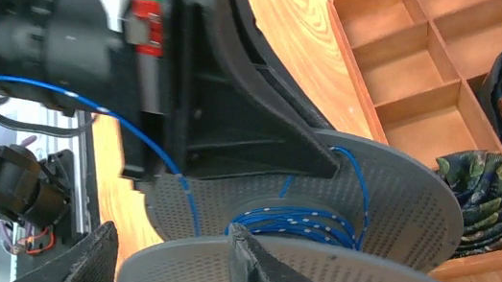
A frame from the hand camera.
Q: Are the jaws located right of the wooden compartment box at pixel <426, 25> in this frame? Reply YES or NO.
A: NO
Q: Considering the location of the wooden compartment box at pixel <426, 25>, what displacement along the camera's left/right, up/down and forward/back would the big grey perforated plastic spool at pixel <172, 277> need to reach it? Report lengths in cm.
A: right 26.5 centimeters, up 21.7 centimeters, forward 22.7 centimeters
